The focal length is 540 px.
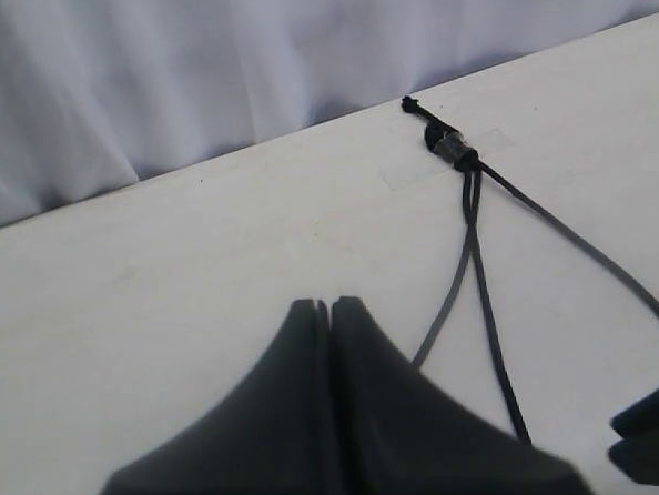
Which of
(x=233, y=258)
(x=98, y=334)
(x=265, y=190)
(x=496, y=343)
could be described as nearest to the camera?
(x=496, y=343)

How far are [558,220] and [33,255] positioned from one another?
482 mm

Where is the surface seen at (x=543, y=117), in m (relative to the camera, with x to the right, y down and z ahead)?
(0.231, -0.141, 0.589)

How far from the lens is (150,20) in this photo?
1.524ft

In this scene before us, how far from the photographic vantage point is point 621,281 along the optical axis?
1.451ft

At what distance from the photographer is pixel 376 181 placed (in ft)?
1.785

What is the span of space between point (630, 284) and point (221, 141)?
0.408 meters

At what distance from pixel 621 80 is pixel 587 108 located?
7.1 cm

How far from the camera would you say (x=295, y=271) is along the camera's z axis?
0.478 metres

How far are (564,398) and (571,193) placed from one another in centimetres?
20.8

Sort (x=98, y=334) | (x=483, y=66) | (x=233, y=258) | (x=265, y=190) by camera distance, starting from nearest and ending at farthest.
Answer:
(x=98, y=334) → (x=233, y=258) → (x=265, y=190) → (x=483, y=66)

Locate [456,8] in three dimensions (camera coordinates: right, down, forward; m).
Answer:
(0.139, -0.261, 0.588)

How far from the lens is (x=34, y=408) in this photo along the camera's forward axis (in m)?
0.414

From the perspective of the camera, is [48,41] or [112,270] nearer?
[48,41]

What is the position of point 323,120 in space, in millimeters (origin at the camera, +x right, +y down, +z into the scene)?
(-7, -147, 623)

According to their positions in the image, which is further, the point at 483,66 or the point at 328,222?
the point at 483,66

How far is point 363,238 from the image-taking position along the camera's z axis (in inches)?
19.54

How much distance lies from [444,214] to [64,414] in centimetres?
35.0

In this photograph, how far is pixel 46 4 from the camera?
1.355 feet

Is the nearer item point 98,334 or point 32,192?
point 98,334

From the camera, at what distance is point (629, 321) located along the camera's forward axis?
41.9cm

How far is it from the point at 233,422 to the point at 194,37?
1.581ft

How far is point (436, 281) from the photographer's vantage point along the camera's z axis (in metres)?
0.459
